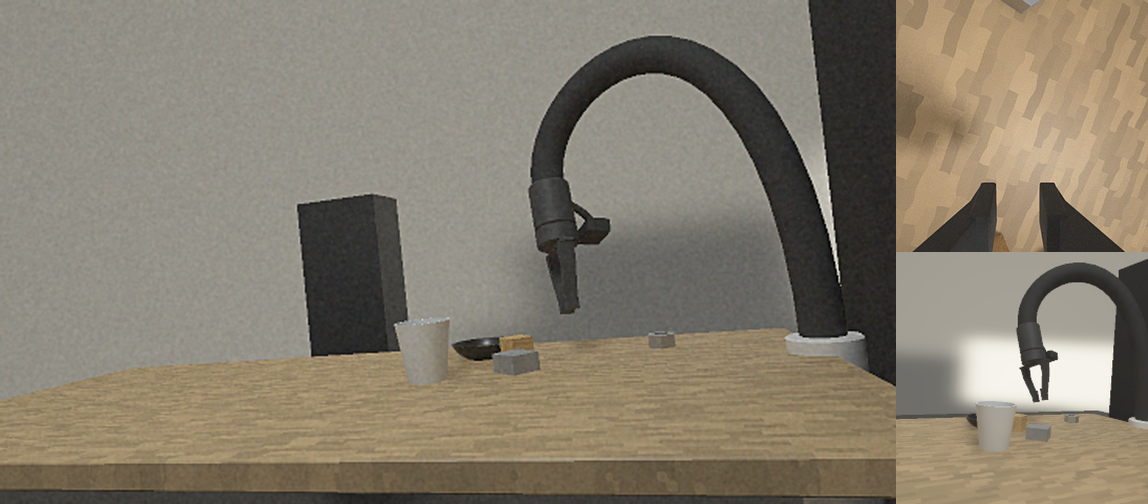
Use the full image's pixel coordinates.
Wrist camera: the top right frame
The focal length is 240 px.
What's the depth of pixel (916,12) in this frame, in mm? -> about 153 millimeters
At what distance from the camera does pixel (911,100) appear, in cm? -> about 16.1 centimeters
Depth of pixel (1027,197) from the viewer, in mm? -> about 206 millimeters
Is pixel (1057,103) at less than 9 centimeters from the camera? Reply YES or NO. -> NO
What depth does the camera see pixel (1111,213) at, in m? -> about 0.240 meters
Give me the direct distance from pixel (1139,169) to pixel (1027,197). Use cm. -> about 12.1 centimeters
